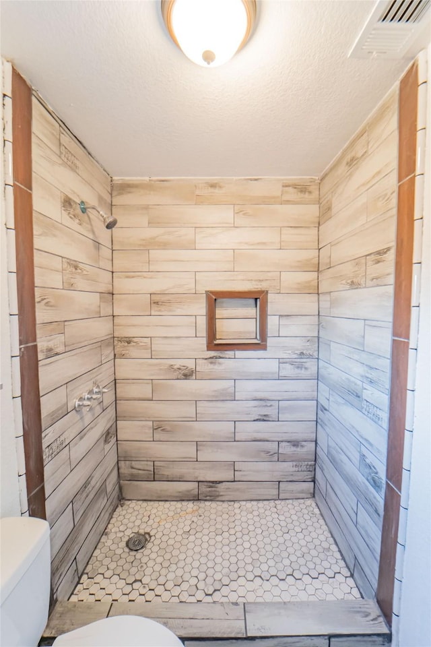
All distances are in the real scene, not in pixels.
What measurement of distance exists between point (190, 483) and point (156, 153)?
2138 mm

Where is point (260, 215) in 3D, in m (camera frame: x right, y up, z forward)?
(0.30, 0.73, 1.65)

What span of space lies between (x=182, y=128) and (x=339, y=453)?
6.20ft

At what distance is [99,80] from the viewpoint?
942 millimetres

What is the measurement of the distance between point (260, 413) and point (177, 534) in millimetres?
880

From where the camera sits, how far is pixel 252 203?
164 centimetres

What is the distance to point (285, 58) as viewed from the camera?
0.85m

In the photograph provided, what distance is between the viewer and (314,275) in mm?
1683

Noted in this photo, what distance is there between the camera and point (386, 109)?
1026mm

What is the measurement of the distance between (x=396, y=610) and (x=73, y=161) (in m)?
2.41

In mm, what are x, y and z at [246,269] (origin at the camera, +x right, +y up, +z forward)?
(213, 364, 1670)

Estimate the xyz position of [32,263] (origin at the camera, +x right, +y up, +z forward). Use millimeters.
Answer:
(-721, 235, 967)

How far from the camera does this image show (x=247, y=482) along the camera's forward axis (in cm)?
175

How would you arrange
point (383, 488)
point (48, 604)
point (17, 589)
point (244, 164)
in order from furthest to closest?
point (244, 164), point (383, 488), point (48, 604), point (17, 589)

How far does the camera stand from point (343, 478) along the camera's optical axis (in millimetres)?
1342

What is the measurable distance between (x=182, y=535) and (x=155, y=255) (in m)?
1.76

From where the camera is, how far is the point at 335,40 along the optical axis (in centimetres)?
80

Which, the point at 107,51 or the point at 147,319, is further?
the point at 147,319

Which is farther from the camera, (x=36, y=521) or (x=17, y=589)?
(x=36, y=521)

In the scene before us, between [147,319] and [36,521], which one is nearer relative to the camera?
[36,521]

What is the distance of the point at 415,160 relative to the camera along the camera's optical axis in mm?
871

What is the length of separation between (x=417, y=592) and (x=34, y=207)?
200 cm

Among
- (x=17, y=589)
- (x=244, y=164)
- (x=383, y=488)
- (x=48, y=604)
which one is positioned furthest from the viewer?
(x=244, y=164)
